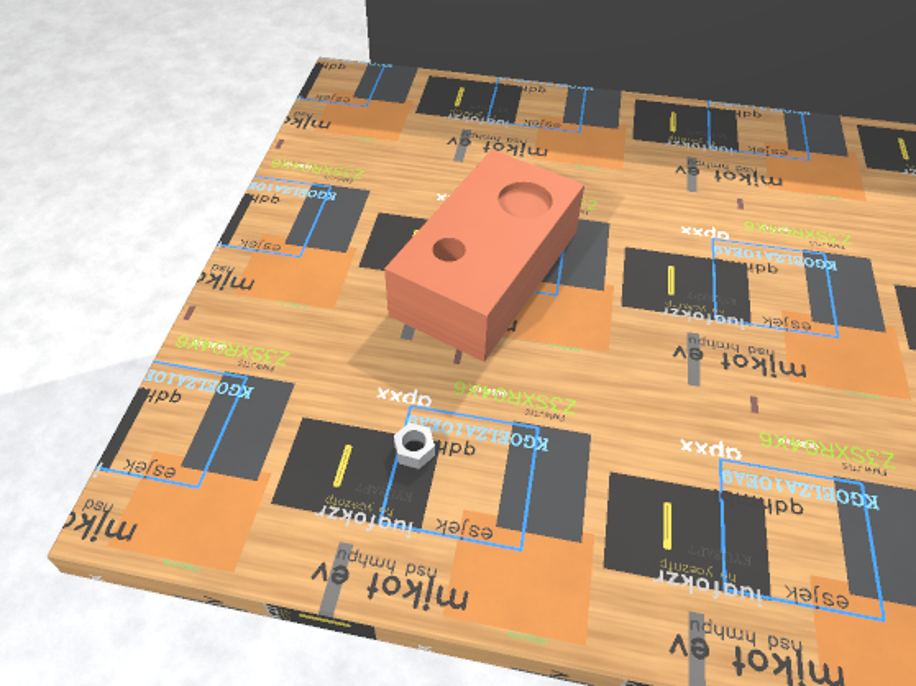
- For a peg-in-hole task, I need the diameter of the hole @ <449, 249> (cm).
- ~2.6 centimetres
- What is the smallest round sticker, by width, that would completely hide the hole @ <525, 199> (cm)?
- ~4.4 centimetres
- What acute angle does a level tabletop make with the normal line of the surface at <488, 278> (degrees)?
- ~90 degrees
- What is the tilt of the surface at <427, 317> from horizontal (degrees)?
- ~90 degrees
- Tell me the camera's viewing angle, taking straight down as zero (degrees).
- ~37 degrees
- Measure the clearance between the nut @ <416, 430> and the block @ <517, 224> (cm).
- ~7.8 centimetres
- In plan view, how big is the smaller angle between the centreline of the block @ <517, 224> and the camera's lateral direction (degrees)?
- ~59 degrees
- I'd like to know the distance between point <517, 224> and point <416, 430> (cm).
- ~18.5 centimetres
